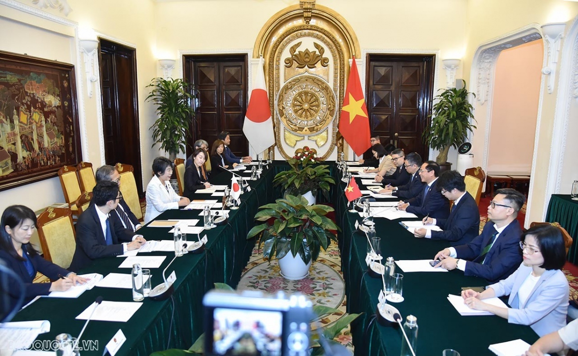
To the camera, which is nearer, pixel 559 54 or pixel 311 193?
pixel 559 54

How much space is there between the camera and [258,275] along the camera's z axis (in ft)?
13.0

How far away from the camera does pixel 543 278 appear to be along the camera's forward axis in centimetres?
173

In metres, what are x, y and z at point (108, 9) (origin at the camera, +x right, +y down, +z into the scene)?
(-2.70, -2.52, 5.83)

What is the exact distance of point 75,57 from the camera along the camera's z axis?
203 inches

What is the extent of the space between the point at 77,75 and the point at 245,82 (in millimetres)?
3247

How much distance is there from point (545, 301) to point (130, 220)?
9.58 feet

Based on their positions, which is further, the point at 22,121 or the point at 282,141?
the point at 282,141

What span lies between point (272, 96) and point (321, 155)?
156 centimetres

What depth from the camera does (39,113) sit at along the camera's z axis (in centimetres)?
455

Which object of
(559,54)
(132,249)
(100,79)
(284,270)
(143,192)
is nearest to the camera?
(132,249)

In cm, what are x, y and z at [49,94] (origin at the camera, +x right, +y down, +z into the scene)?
(-289, -101, 471)

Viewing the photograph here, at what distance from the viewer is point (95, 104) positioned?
5.62m

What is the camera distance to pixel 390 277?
1.91 meters

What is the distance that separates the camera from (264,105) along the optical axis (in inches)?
289

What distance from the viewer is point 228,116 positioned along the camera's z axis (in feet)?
26.1

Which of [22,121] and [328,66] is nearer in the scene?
[22,121]

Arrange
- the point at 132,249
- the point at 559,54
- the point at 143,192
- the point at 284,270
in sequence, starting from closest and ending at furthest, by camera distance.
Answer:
the point at 132,249 → the point at 284,270 → the point at 559,54 → the point at 143,192

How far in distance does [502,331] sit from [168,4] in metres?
7.86

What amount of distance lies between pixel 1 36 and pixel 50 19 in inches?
30.1

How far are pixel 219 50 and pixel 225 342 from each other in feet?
24.9

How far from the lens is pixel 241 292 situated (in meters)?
0.65

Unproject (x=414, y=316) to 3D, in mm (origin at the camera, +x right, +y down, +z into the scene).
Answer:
(561, 616, 1741)
